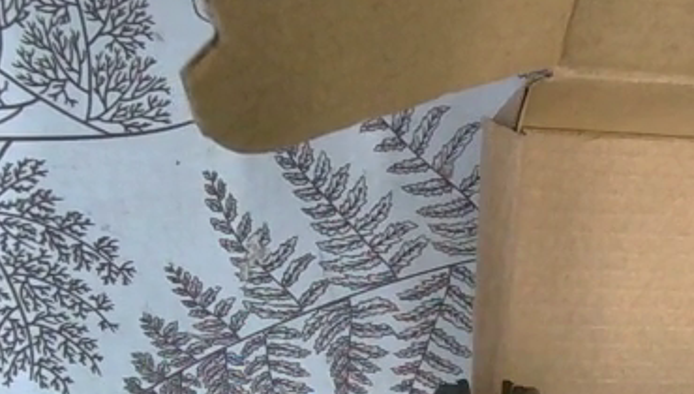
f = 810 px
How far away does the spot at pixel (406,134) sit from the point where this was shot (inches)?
7in

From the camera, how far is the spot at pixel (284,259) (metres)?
0.18m

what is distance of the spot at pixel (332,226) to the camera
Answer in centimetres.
18cm

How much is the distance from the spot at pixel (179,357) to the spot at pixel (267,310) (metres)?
0.02m

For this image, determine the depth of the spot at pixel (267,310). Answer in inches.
7in

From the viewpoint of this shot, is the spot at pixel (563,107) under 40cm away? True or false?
true

